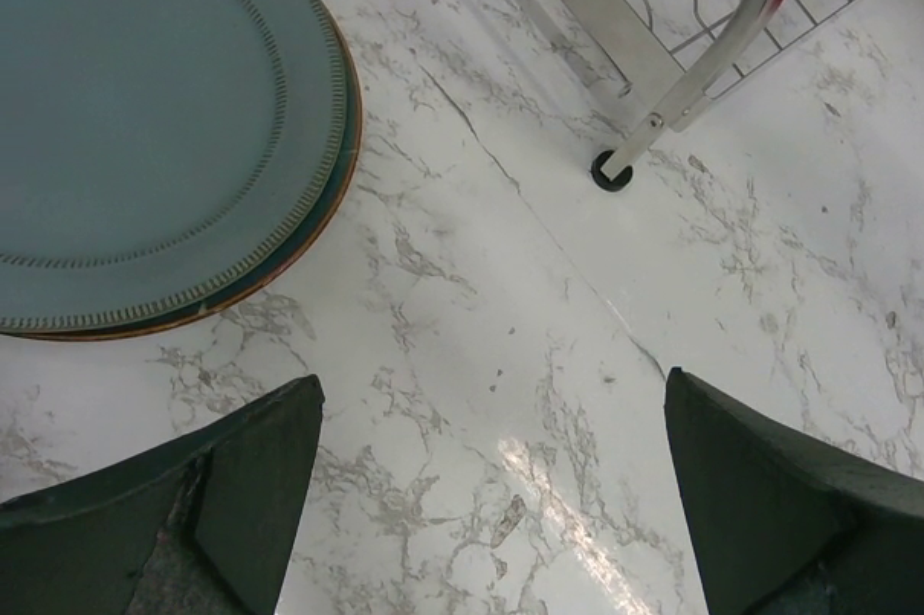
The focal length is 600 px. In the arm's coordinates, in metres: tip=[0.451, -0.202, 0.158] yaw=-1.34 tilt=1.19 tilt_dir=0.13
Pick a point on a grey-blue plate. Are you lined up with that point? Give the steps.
Grey-blue plate: at (174, 75)
Going straight down, the gripper lands at: (421, 442)
Offset right in the image ~ -0.122 m
Offset up in the image ~ 0.158 m
Image right, in the arm's axes = (cos(yaw), sin(yaw)) = (cos(-1.34), sin(-1.34)) = (0.229, -0.973)
Image up, in the arm's axes = (-sin(yaw), cos(yaw)) = (0.973, 0.229)
Move = offset right * image right + offset up * image up = -0.122 * (0.229, -0.973) + 0.158 * (0.973, 0.229) = (0.126, 0.155) m
Goal = tip + move = (0.451, -0.202) + (0.126, 0.155) = (0.577, -0.047) m
Distance to move = sqrt(0.126**2 + 0.155**2) = 0.200 m
Lined up (within 0.02 m)? 0.200 >= 0.02, so no
